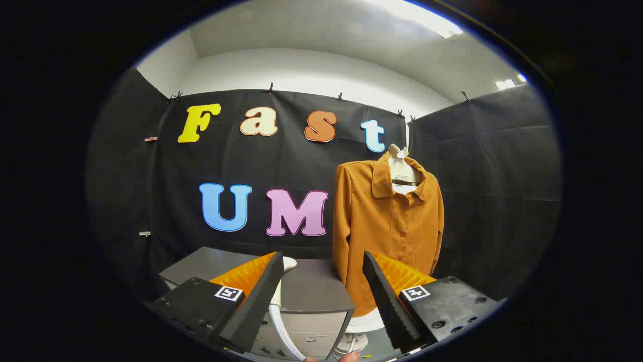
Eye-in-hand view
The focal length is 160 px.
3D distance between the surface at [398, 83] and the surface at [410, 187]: 162.9cm
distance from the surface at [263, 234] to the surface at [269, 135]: 67.7cm
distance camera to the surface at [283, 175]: 93.8cm
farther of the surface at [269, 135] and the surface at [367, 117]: The surface at [367, 117]
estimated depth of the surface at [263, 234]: 87.8cm
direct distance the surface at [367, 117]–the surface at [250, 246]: 133.3cm
